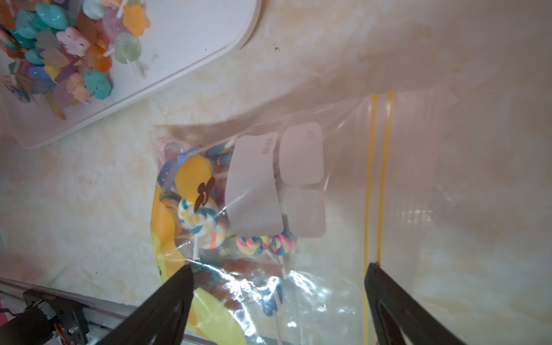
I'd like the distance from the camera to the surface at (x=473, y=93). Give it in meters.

0.100 m

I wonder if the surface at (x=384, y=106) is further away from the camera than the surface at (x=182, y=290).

yep

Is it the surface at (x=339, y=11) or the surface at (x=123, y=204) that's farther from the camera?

the surface at (x=123, y=204)

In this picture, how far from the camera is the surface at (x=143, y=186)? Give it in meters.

0.206 m

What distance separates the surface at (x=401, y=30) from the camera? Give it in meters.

0.105 m

